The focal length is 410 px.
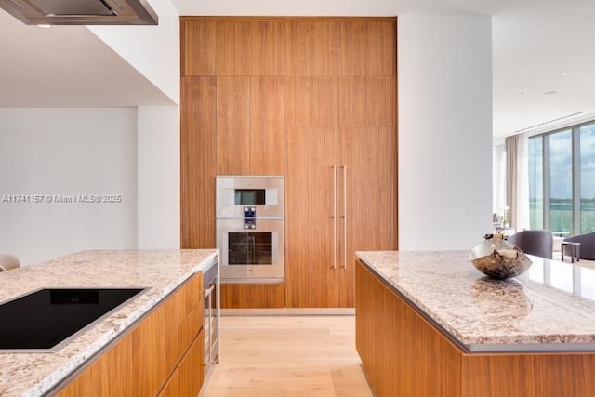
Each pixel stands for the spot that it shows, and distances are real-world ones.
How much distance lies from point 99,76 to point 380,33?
2.71m

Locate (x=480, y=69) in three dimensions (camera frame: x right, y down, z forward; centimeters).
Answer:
(184, -130, 413)

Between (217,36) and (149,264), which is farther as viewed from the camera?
(217,36)

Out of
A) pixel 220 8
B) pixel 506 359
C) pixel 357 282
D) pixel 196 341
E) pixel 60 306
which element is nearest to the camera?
pixel 506 359

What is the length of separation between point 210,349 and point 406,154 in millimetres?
2625

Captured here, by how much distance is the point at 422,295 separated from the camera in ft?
5.05

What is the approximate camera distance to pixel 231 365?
297 cm

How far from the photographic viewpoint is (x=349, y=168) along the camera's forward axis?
4168 millimetres

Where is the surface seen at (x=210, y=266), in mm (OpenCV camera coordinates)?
(-571, 446, 2688)

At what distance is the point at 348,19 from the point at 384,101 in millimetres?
912

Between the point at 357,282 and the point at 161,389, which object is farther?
the point at 357,282

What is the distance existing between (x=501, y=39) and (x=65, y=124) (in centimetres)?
496

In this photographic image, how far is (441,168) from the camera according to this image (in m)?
4.12

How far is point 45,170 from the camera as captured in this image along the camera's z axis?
4.52 m

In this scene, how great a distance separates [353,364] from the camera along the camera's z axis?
2967 millimetres

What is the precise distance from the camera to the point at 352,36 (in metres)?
4.19

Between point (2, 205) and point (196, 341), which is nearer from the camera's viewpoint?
point (196, 341)

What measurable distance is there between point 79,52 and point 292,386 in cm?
257

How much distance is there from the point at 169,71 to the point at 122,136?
1.10 metres

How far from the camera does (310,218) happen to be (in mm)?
4168

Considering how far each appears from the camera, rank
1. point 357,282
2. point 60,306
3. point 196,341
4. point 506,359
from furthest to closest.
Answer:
point 357,282
point 196,341
point 60,306
point 506,359

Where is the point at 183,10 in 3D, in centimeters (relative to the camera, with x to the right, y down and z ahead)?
(-112, -185, 404)

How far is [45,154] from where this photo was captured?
4520 mm
